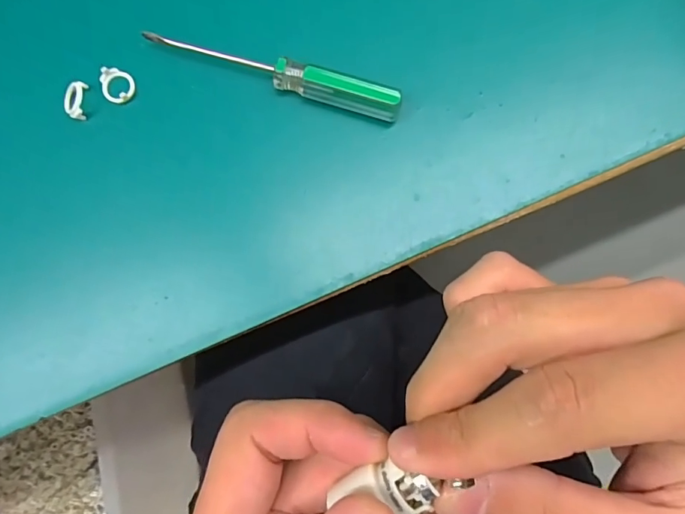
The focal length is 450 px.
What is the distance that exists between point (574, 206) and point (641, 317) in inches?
41.82

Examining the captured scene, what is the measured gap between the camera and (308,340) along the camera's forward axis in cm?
31.6

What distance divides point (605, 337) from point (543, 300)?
1.8cm

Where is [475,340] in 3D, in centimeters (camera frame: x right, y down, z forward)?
(3.4, 2.2, 11.8)

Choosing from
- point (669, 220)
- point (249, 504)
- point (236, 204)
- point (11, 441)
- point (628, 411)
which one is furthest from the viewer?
point (669, 220)

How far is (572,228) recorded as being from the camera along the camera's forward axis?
1073mm

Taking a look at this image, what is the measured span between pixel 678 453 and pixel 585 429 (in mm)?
35

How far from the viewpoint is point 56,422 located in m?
0.80

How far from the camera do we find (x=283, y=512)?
138 millimetres

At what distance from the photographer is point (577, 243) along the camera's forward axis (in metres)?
1.08

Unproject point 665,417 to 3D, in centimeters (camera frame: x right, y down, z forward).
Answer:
(6.9, 3.4, 9.7)

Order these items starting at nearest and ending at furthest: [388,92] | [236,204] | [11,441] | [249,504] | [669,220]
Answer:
[249,504], [388,92], [236,204], [11,441], [669,220]

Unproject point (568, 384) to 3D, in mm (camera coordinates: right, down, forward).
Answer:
(50, 28, 101)

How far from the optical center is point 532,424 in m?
0.10

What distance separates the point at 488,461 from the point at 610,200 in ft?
3.60

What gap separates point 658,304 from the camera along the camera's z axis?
0.12m

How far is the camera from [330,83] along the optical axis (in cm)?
19.4

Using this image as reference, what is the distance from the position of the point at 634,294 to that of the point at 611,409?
0.125ft

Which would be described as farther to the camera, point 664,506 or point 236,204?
point 236,204

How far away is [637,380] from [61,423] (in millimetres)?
945

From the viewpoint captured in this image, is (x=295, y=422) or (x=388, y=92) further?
(x=388, y=92)

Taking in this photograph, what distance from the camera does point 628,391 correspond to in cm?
9.8

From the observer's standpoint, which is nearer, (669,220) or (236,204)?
(236,204)
